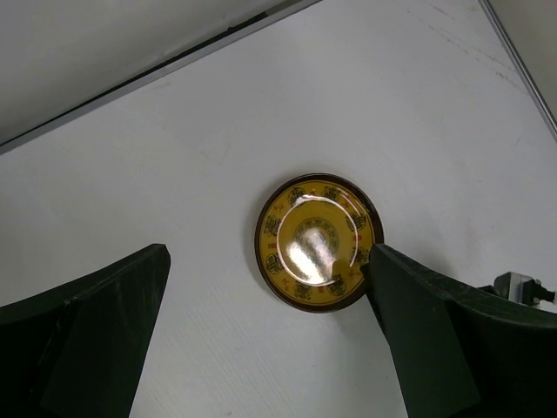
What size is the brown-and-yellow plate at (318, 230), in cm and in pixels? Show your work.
Actual size ≈ 15.1 cm
Opposite edges: (293, 306), (339, 177)
Apparent size = √((339 − 293)² + (306 − 177)²) = 137 px
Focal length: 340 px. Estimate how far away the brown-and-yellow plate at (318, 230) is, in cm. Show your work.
Distance from the camera = focal length × actual size / apparent size = 340 × 15.1 / 137 = 37.5 cm
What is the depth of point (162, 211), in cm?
34.0
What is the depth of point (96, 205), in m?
0.325
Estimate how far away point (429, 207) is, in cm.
42.1
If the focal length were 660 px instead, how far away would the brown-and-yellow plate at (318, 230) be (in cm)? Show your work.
Distance from the camera = focal length × actual size / apparent size = 660 × 15.1 / 137 = 72.7 cm
